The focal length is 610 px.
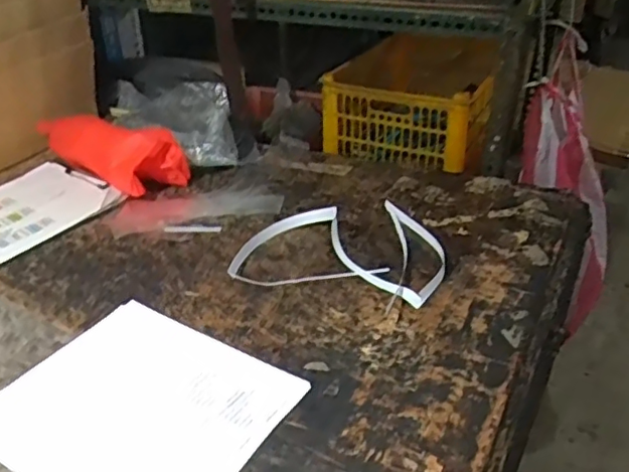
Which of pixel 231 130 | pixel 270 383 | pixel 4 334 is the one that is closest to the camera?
pixel 270 383

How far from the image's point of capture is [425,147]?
1111 mm

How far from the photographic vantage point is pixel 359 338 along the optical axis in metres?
0.688

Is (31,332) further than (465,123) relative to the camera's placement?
No

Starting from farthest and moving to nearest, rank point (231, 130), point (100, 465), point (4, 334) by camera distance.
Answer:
point (231, 130) > point (4, 334) > point (100, 465)

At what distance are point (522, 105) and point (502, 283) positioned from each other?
58.6 cm

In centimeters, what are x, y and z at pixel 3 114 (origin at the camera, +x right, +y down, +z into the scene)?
(-54.6, -21.4, 108.9)

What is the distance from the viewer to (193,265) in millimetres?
832

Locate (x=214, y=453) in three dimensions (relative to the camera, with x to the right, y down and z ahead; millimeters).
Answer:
(-93, 203, 571)

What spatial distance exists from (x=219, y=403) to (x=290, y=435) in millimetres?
88

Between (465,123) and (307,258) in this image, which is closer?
(307,258)

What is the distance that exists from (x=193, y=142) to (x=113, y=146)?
0.417 feet

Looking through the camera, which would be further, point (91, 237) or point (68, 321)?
point (91, 237)

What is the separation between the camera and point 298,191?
989 millimetres

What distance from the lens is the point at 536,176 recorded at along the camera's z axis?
987mm

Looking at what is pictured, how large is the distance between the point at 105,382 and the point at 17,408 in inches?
3.38

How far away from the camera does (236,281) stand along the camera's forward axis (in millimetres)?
782

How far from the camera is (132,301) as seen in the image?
774 mm

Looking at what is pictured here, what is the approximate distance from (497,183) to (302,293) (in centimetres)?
37.9

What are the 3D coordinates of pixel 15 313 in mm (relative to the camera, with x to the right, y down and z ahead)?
(-370, 96, 768)

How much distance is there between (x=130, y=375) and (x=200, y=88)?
0.608m

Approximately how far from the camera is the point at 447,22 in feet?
2.832

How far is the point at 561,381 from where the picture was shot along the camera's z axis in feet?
4.928
